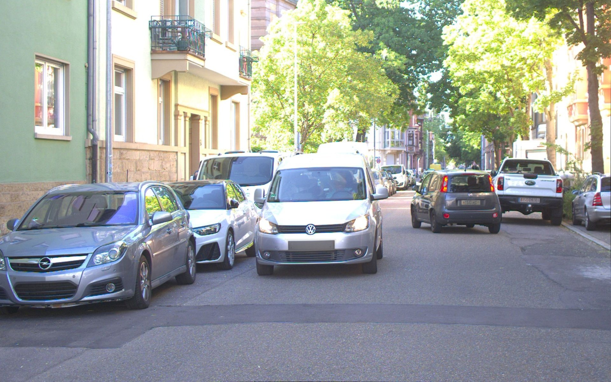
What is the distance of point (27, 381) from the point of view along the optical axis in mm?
8145

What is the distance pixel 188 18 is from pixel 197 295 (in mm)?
18747

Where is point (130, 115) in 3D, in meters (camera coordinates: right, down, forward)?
(-4.34, -1.80, 27.44)

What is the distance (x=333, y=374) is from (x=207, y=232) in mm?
8641

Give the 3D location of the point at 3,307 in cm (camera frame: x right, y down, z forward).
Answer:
(-320, 127, 1166)

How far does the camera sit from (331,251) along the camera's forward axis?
15.4 metres

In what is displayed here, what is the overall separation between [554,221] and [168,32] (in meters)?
12.4

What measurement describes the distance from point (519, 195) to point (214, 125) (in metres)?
10.5

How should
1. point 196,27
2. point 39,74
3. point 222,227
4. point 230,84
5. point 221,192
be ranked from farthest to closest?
point 230,84 → point 196,27 → point 39,74 → point 221,192 → point 222,227

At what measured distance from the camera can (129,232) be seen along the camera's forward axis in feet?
40.0

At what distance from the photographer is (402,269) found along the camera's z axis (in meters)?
16.5

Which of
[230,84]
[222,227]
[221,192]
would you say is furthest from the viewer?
[230,84]

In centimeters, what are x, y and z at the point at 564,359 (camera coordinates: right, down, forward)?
(214, 140, 895)

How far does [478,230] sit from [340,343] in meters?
17.7

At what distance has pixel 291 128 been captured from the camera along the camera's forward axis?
6474 cm

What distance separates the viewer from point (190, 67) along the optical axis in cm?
2907

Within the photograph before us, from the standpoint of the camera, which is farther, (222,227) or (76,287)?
(222,227)

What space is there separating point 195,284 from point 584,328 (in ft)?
19.5

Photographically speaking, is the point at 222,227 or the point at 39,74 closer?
the point at 222,227

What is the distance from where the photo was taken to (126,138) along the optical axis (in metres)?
26.7

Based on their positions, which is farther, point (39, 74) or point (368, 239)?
point (39, 74)

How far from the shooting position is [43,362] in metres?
8.96

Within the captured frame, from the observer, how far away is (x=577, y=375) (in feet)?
27.1
